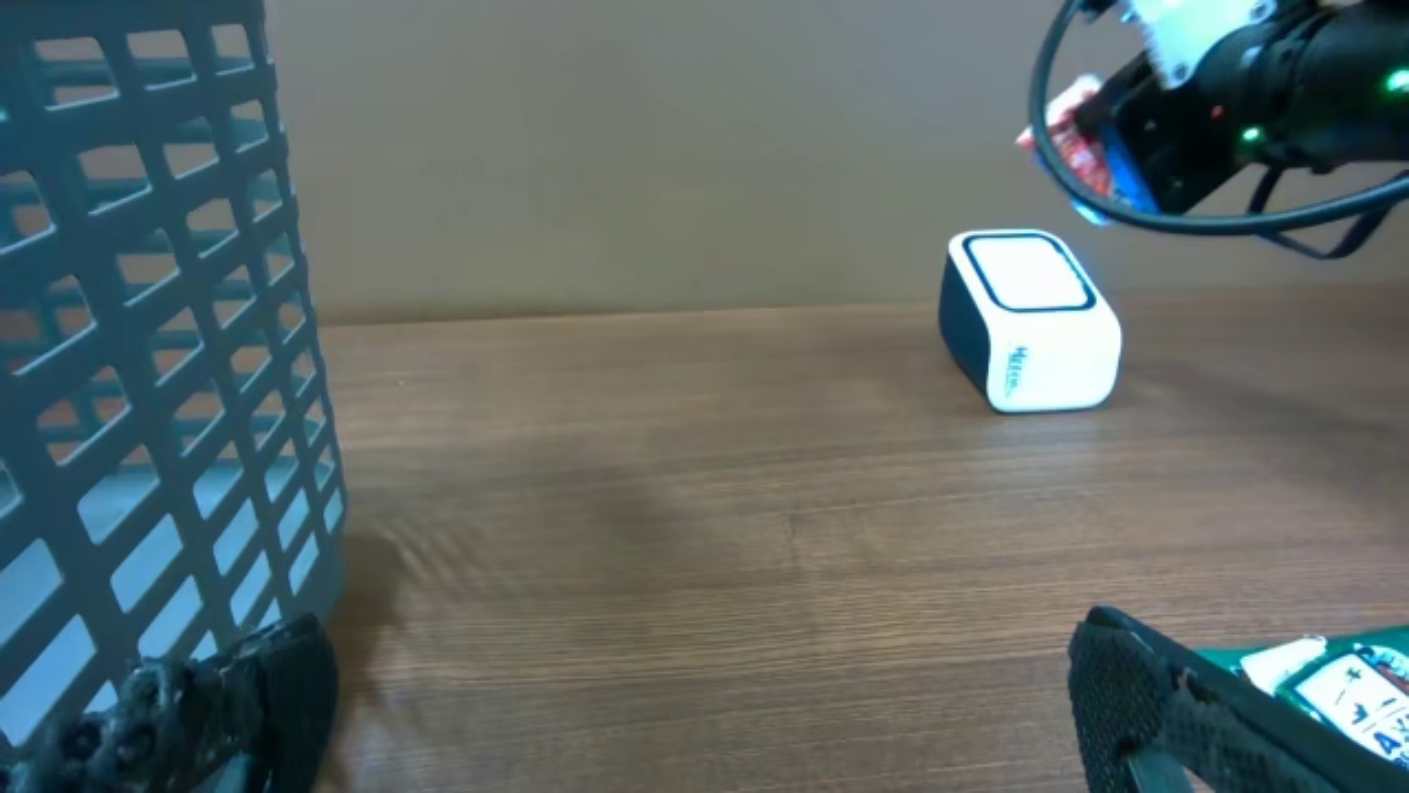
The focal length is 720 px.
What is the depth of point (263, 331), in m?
0.268
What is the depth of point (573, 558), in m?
0.357
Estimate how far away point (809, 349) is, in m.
0.558
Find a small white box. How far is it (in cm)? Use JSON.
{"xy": [1029, 327], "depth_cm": 44.9}
